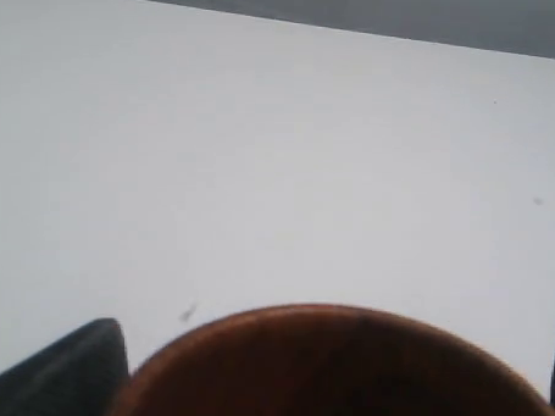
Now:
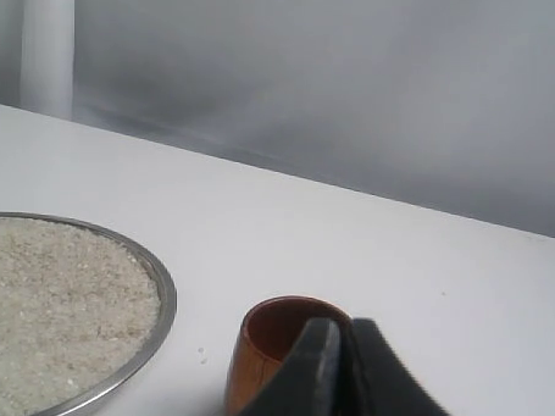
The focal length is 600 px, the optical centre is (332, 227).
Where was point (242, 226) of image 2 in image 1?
[134, 113]
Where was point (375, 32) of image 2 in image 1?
out of view
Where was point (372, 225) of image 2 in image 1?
[374, 87]
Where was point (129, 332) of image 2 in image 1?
out of view
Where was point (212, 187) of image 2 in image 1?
[75, 44]
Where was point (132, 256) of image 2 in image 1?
out of view
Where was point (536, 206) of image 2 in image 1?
out of view
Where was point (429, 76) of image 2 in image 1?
out of view
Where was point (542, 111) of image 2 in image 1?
out of view
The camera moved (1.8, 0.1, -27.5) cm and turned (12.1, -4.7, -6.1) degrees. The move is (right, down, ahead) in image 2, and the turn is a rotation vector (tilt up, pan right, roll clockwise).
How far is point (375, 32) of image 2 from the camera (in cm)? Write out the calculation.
Same point in image 1: out of view, so can't triangulate
Depth ≈ 75.3 cm
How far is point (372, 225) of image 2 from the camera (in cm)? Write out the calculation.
Same point in image 1: (374, 87)
Lens distortion: small
Without the rotation = (374, 87) rotated by (-12.1, 4.7, 6.1) degrees = (430, 223)
Disparity in x = 430 - 372 = 58 px
Pixels from centre = 430 - 332 = 98 px
Depth = (focal length * move right - pixels from centre * move ahead) / disparity = (600 * 1.8 - 98 * (-27.5)) / 58 = (1080 - (-2695)) / 58 = 3775 / 58 = 65.1 cm
